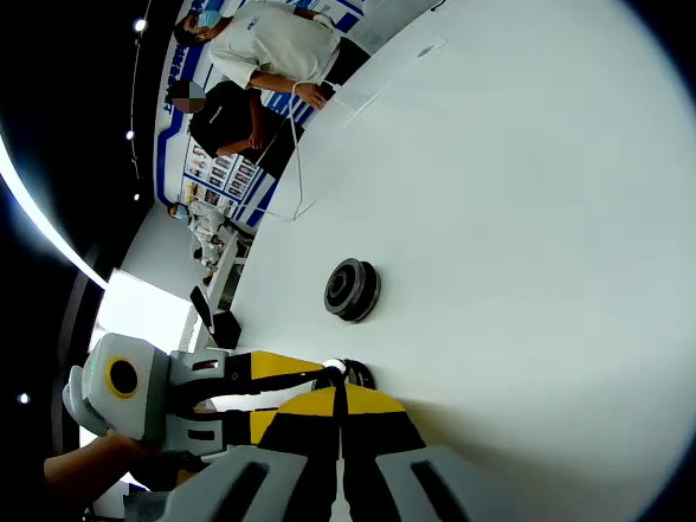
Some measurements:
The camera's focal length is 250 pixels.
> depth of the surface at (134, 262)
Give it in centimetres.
I'd estimate 292.7cm.
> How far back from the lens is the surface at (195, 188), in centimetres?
I'd estimate 311.9cm.
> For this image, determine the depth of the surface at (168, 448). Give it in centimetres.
Approximately 10.1cm.
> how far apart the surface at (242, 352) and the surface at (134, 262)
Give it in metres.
roughly 4.098m
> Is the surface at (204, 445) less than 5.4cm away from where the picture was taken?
No
